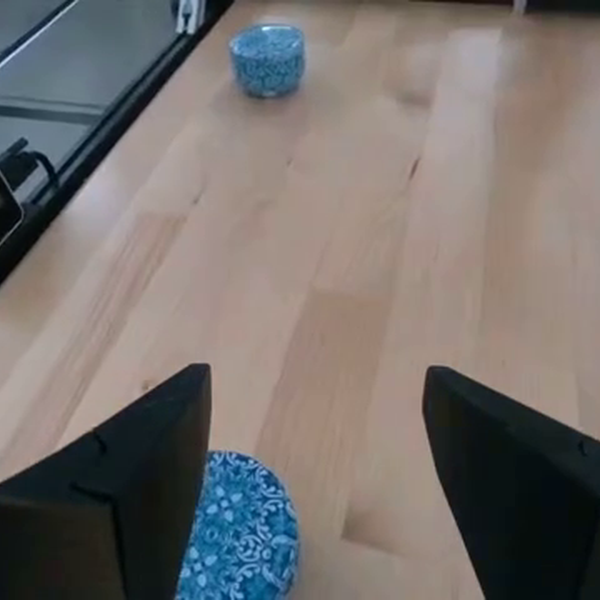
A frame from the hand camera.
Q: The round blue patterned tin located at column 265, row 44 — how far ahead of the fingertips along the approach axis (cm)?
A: About 38.5 centimetres.
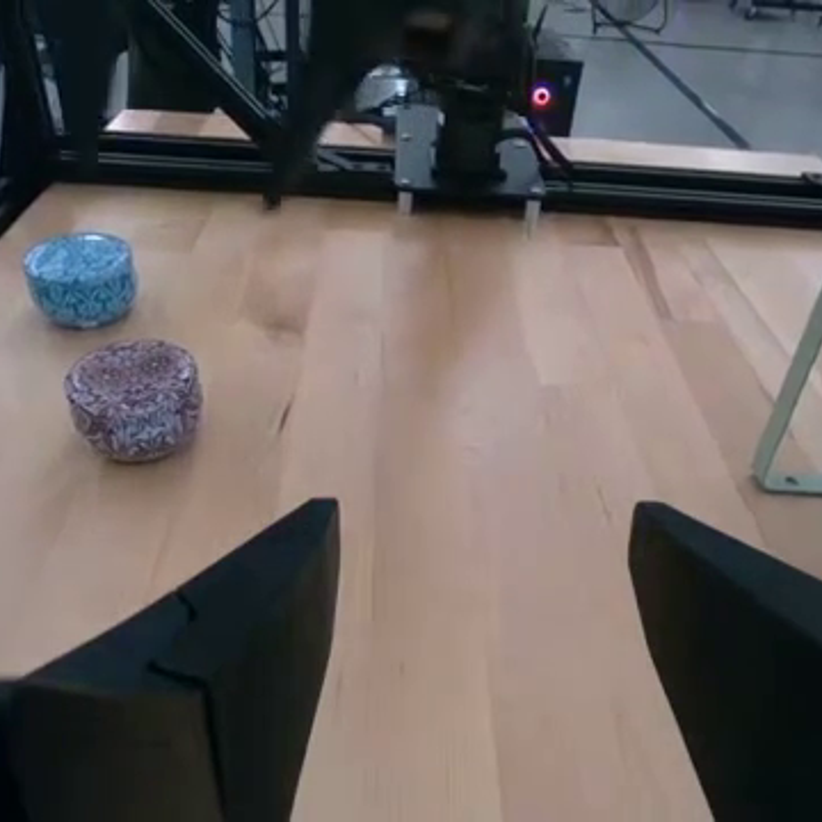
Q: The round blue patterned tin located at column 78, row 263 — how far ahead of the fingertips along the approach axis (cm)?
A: About 34.7 centimetres.
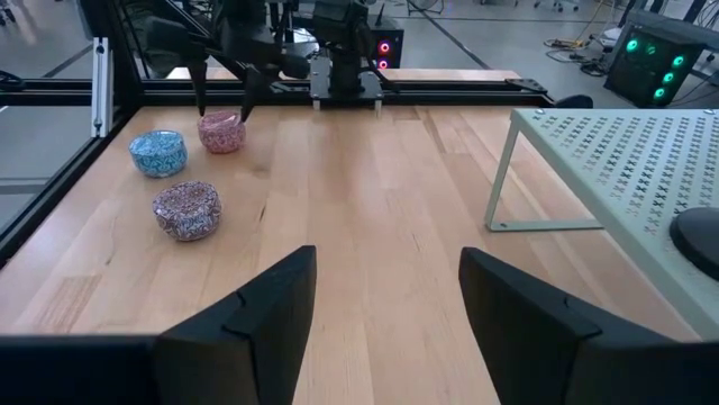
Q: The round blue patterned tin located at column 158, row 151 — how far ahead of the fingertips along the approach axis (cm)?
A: About 33.2 centimetres.
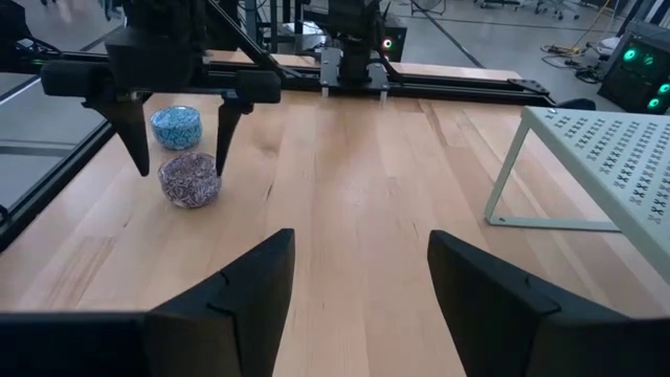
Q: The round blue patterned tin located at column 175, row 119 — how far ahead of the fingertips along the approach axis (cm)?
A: About 34.8 centimetres.
